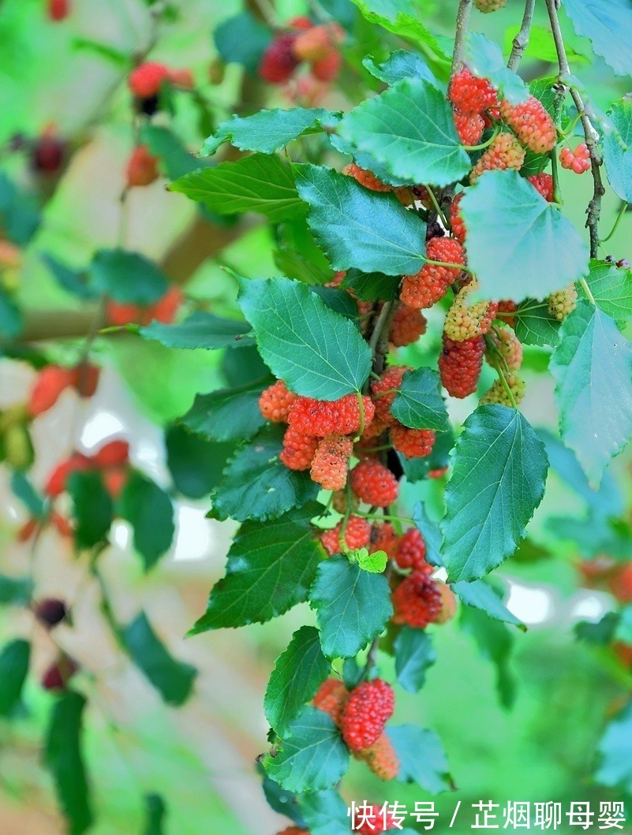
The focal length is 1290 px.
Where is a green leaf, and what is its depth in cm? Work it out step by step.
Position in the image: (491, 490)
Opposite edges: (468, 579), (511, 410)
Apparent size = sqrt((511 - 468)**2 + (579 - 410)**2) = 174 px
Real size ~ 6.0 cm
Depth = focal length * real size / apparent size = 1290 * 6.0 / 174 = 44.5 cm
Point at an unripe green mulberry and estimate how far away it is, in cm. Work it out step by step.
Position in the image: (469, 315)
Opposite edges: (452, 340), (477, 281)
Apparent size = sqrt((477 - 452)**2 + (340 - 281)**2) = 64 px
Real size ~ 2.2 cm
Depth = focal length * real size / apparent size = 1290 * 2.2 / 64 = 44.3 cm
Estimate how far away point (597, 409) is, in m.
0.42
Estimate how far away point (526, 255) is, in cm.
40.1
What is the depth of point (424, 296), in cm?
45.2
